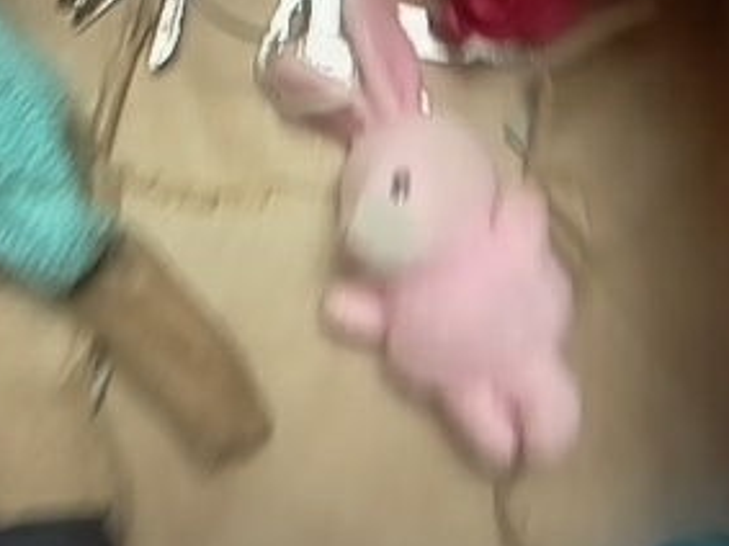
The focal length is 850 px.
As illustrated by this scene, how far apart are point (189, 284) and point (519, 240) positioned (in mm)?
77

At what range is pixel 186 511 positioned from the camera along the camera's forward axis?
0.645ft

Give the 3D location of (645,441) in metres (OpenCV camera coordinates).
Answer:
(0.069, 0.041, 0.213)

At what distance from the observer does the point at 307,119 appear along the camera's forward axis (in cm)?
21.2

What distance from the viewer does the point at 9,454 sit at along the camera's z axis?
0.191 meters

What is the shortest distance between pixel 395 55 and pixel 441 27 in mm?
19

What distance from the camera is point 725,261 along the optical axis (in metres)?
0.220

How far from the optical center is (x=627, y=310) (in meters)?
0.216

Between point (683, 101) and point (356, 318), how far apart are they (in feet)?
0.325

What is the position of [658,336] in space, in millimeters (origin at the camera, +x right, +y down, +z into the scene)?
(72, 16, 216)

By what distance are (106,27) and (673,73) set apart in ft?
0.466

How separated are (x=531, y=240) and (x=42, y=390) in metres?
0.118

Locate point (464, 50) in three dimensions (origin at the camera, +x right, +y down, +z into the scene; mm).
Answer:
(25, -55, 216)

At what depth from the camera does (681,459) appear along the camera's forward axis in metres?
0.214

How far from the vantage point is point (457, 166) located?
0.609 ft

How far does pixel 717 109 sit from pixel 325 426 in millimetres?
126

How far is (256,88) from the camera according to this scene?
0.212 m

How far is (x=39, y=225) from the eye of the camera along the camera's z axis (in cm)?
16.3
